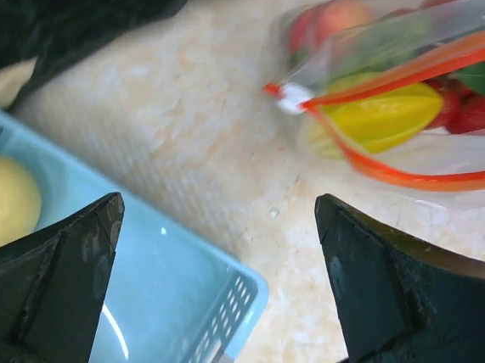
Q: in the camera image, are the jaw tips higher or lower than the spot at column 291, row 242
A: higher
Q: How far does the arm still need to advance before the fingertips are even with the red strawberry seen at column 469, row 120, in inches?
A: 3.4 inches
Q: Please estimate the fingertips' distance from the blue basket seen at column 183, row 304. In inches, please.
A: 8.7 inches
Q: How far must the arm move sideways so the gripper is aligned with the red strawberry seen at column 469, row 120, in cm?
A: right: 17.1 centimeters
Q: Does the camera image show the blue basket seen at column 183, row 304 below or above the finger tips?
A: below
